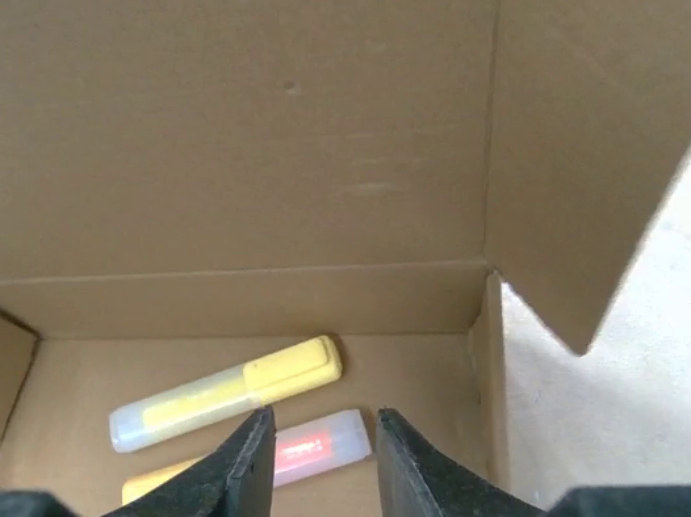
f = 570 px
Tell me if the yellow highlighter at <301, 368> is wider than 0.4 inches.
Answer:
yes
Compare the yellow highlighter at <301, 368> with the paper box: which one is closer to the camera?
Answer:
paper box
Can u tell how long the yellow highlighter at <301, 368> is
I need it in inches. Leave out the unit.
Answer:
4.7
